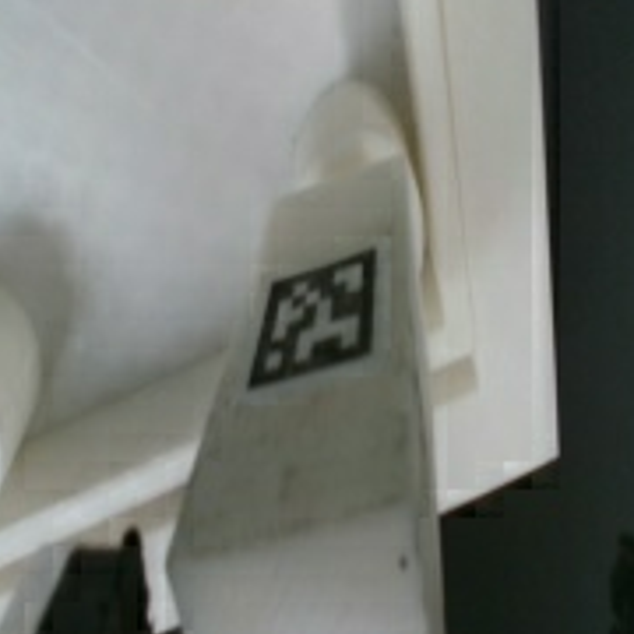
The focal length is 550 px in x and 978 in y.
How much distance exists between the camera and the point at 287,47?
0.150 m

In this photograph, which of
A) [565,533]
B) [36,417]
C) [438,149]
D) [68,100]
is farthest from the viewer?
[565,533]

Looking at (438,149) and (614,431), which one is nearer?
(438,149)

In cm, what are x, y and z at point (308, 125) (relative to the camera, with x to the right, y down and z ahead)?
(-0.2, -2.9, 15.0)

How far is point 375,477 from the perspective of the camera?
6.7 cm

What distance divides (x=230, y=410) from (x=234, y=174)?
0.270 feet

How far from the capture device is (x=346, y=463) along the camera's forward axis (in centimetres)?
7.0

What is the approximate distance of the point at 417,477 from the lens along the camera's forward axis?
0.069m

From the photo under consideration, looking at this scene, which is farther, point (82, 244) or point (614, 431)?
point (614, 431)

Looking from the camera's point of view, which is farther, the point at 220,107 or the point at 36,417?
the point at 36,417

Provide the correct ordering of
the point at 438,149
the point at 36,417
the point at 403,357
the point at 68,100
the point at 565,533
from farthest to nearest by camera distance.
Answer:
the point at 565,533
the point at 36,417
the point at 68,100
the point at 438,149
the point at 403,357

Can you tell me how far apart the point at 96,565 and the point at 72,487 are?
92 mm

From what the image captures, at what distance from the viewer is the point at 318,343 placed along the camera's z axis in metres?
0.087

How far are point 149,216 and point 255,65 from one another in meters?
0.040

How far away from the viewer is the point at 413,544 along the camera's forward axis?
0.212 ft

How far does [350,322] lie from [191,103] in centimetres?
8.4

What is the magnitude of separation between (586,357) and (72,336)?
163mm

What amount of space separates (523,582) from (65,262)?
6.58 inches

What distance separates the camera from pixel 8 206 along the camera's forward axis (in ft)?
0.529

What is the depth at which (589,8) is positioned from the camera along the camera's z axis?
15.2 centimetres

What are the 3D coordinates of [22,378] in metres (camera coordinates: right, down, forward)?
(-0.084, 0.010, 0.163)

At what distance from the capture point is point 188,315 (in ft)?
0.560

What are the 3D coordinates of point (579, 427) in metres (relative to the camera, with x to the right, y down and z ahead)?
(0.089, 0.021, 0.187)
